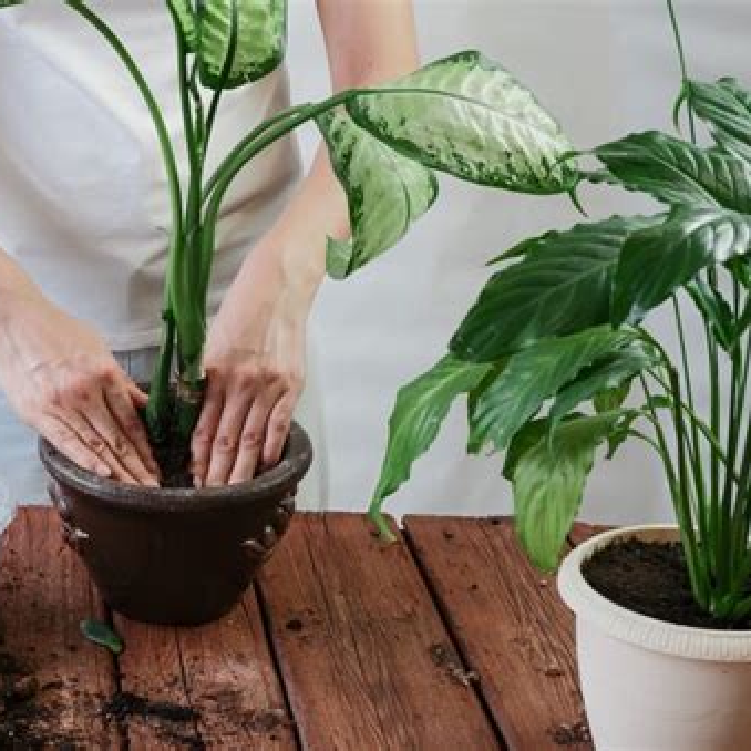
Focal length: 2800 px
What's farther from the viewpoint: the brown plastic pot @ (176, 535) or the point at (1, 437)?
The point at (1, 437)
Which is the more faraway one, the point at (105, 240) or the point at (193, 266)?
The point at (105, 240)
How far off is the green leaf @ (470, 125) from whoever took this picture? No need to be exact.
1.9 meters
Where along the depth axis is the point at (652, 262), counting from the camera? No need to be exact.
1.8 meters
In the actual world, the green leaf @ (470, 125) is how far from the brown plastic pot @ (176, 535)? No need to be exact.
0.4 meters
